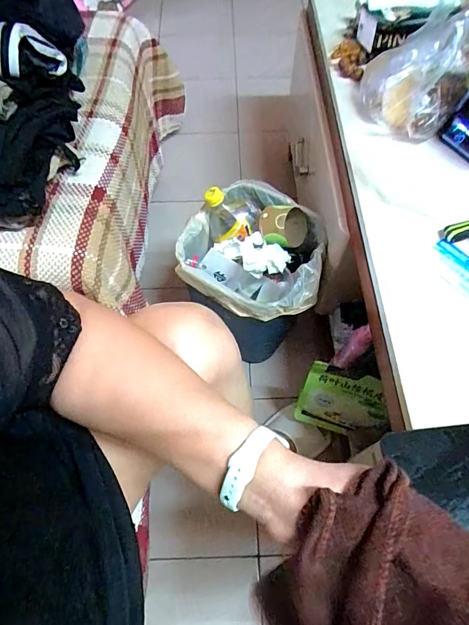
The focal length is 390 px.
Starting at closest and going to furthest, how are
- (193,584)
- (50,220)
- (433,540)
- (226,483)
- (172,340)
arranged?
(433,540)
(226,483)
(172,340)
(50,220)
(193,584)

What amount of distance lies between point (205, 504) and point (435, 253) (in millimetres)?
596

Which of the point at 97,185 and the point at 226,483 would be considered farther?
the point at 97,185

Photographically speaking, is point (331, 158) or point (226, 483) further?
point (331, 158)

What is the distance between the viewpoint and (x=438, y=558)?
0.740ft

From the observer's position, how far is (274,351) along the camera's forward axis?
0.865 m

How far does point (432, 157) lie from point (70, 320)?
58.6 cm

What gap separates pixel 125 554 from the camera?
0.349 metres

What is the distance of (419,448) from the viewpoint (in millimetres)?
375

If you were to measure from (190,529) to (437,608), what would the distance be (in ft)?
1.977

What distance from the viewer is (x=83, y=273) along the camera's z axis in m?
0.586

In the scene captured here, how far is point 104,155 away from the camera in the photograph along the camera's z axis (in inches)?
27.04

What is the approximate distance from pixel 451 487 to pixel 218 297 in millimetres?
421

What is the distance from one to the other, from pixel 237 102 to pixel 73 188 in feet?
2.967

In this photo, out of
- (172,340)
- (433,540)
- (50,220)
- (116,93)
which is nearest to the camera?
(433,540)

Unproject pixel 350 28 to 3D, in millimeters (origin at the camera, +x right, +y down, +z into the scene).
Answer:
(219, -533, 744)

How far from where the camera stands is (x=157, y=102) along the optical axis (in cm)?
111.6

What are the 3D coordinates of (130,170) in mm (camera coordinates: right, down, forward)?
(-200, -273, 756)

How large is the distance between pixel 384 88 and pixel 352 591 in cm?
64.4

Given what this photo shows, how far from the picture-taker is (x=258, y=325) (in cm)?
82.8

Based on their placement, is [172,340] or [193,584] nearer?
[172,340]

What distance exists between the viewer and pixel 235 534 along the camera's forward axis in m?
0.714

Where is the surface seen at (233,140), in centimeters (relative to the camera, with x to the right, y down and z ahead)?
(-0.3, -54.7, 125.2)
